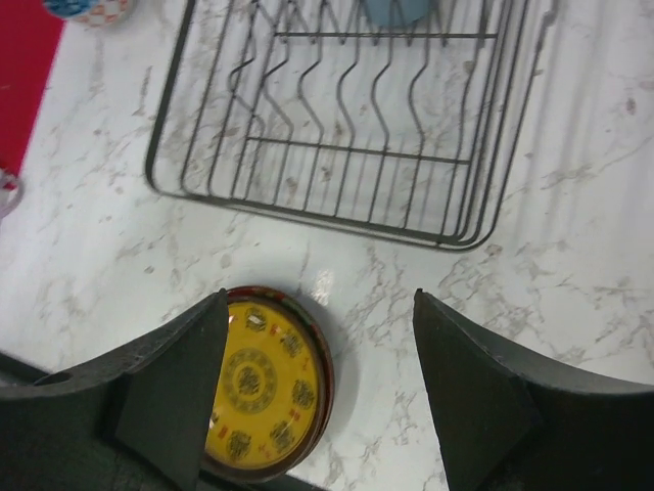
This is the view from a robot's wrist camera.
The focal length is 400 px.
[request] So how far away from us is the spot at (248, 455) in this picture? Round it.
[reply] ~34 centimetres
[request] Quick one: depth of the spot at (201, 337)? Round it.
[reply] ~11 centimetres
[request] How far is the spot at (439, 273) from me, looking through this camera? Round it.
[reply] ~33 centimetres
